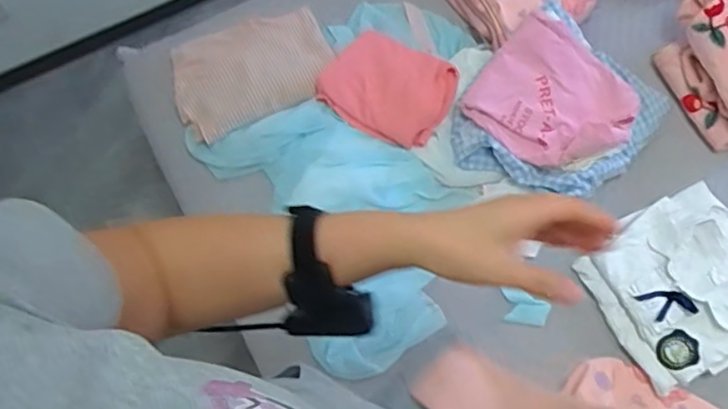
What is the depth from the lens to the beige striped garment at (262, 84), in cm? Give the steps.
Edge pixels: (174, 102), (324, 35)
True size across the view: about 27.0 cm
Apparent size = sqrt((324 - 174)^2 + (102 - 35)^2) = 164 px
Focal length: about 640 px
Depth = focal length * true size / apparent size = 640 * 27.0 / 164 = 105.4 cm
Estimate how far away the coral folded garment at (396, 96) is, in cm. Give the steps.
Edge pixels: (326, 65), (447, 115)
True size across the view: about 21.3 cm
Apparent size = sqrt((447 - 326)^2 + (115 - 65)^2) = 131 px
Depth = focal length * true size / apparent size = 640 * 21.3 / 131 = 104.1 cm
